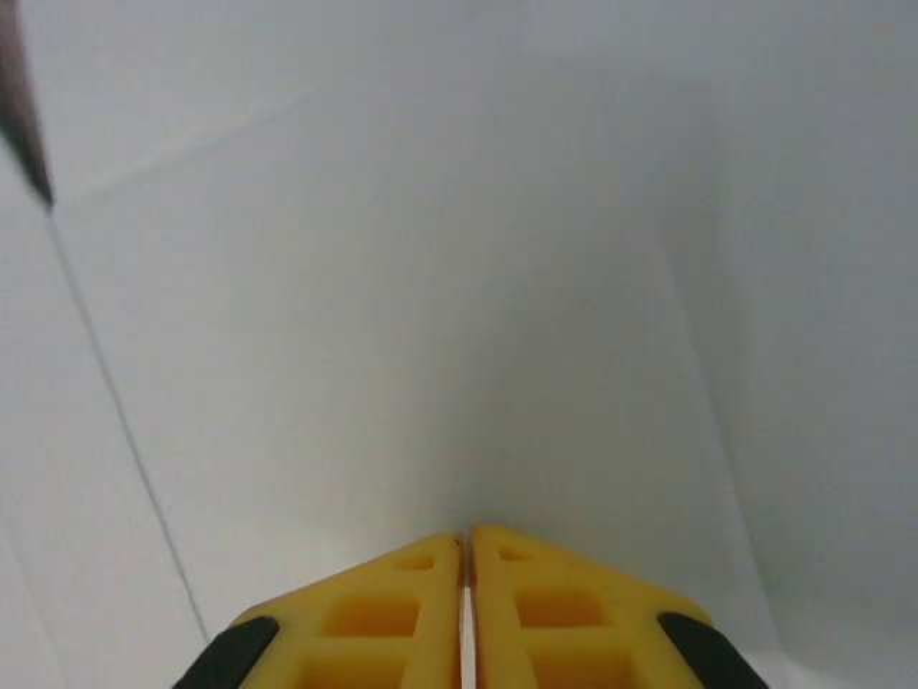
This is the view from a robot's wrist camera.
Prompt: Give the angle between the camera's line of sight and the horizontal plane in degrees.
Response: approximately 75 degrees

